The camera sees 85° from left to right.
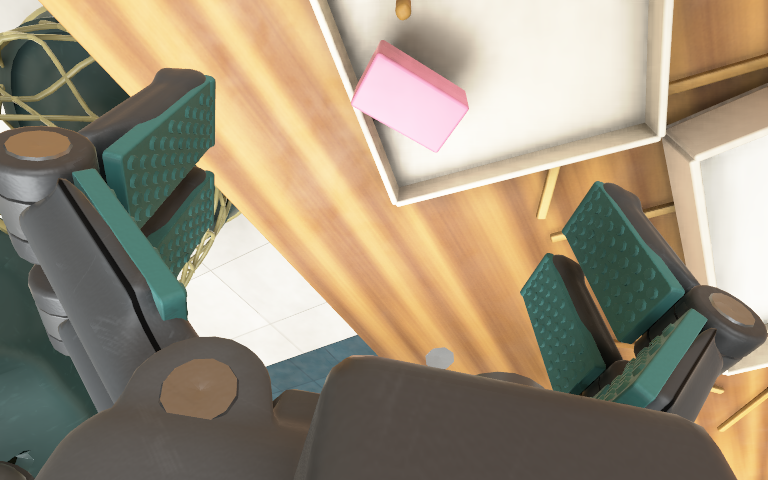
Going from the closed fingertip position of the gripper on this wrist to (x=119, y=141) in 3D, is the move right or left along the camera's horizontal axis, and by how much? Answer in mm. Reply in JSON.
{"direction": "left", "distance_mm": 54}

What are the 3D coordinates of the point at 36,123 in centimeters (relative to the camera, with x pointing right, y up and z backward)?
(-73.2, 24.5, -88.8)

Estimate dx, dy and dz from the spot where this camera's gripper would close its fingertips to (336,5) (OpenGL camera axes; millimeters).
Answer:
(-32, 129, -118)

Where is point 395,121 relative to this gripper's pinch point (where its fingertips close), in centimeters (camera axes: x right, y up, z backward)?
(0.4, 5.7, -11.0)

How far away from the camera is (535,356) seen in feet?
1.574

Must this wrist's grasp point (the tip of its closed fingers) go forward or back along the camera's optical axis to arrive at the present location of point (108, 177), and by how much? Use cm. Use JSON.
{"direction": "back", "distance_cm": 5.6}

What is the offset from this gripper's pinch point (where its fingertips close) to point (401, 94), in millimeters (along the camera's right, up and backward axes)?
(7, 69, -100)

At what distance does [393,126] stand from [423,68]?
0.121 feet

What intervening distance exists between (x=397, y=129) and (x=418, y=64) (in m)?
0.039

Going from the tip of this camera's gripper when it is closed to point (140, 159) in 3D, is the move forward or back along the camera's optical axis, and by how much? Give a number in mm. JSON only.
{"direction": "back", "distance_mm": 51}

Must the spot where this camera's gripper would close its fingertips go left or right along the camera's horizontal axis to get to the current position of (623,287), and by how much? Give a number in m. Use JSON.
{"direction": "right", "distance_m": 0.058}

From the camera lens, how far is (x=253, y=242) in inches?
53.72

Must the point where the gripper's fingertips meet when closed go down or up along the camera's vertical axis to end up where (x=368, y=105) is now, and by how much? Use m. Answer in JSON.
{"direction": "up", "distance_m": 0.064}

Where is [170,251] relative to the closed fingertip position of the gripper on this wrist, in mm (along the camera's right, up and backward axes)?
(-60, -15, 24)

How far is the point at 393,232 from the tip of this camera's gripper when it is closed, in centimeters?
23.9

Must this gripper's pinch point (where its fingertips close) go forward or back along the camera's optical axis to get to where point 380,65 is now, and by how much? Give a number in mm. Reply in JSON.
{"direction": "forward", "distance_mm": 90}

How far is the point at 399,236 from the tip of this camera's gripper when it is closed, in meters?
0.241

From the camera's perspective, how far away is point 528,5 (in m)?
0.247

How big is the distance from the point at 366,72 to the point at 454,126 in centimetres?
5.8

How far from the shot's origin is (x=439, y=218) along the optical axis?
362mm
